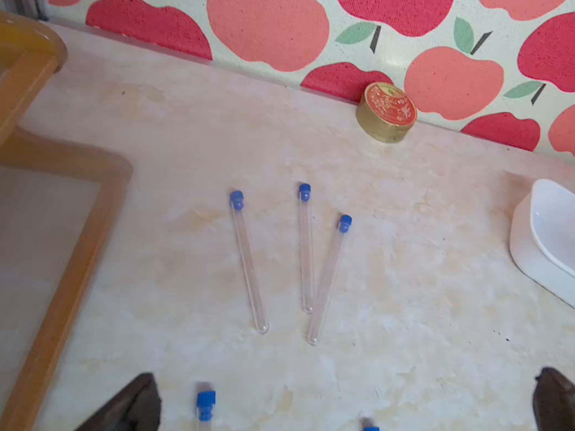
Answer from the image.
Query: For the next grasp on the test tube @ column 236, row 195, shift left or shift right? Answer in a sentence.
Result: To bring the tool in line with the test tube @ column 236, row 195, nudge it left.
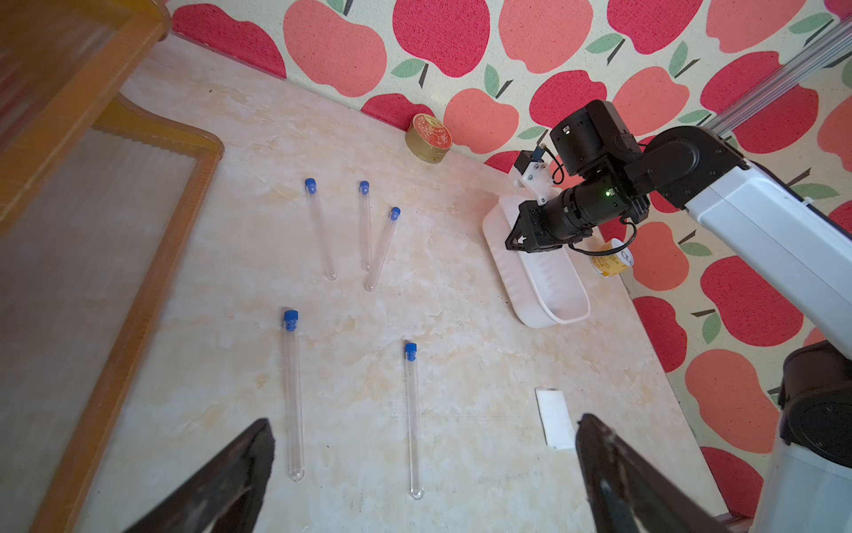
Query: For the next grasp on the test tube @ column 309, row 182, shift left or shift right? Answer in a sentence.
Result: To bring the tool in line with the test tube @ column 309, row 182, nudge it left.
